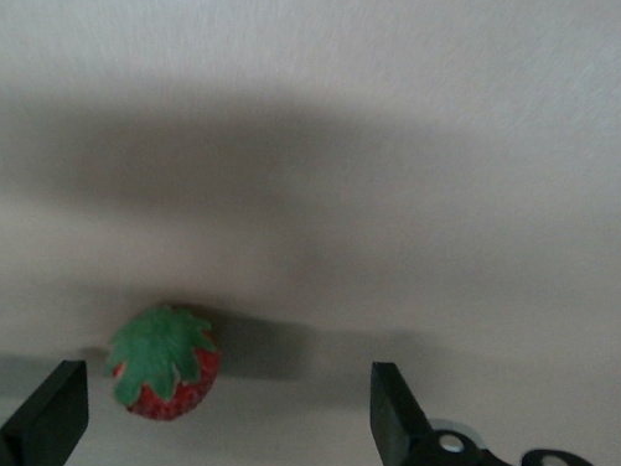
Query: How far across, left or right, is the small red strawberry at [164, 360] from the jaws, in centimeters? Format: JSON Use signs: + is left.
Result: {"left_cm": 1.6}
